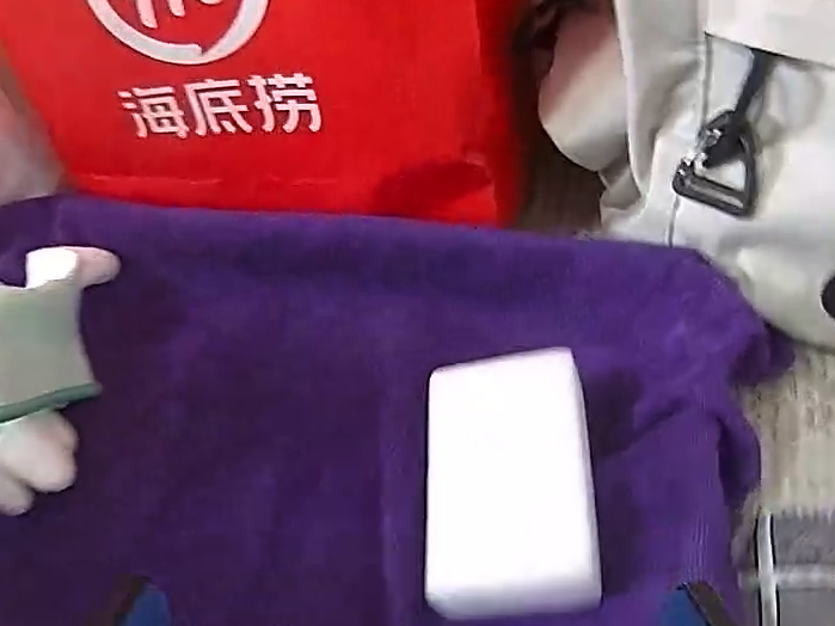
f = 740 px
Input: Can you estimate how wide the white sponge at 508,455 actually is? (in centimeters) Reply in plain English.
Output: The span of the white sponge at 508,455 from edge to edge is 5.1 cm.
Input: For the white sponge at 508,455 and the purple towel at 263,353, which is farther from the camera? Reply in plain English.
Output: Of the white sponge at 508,455 and the purple towel at 263,353, the more remote from the camera is the purple towel.
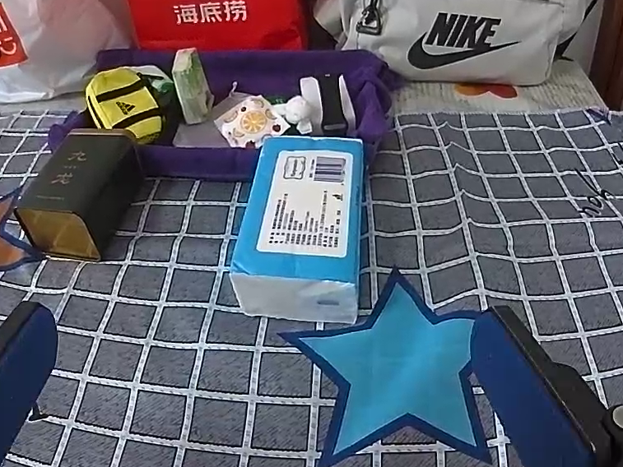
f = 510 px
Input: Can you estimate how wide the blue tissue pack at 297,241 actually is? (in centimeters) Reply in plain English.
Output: The span of the blue tissue pack at 297,241 from edge to edge is 9.1 cm.
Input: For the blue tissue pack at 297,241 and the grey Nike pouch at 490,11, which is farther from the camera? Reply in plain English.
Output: Of the blue tissue pack at 297,241 and the grey Nike pouch at 490,11, the more remote from the camera is the grey Nike pouch.
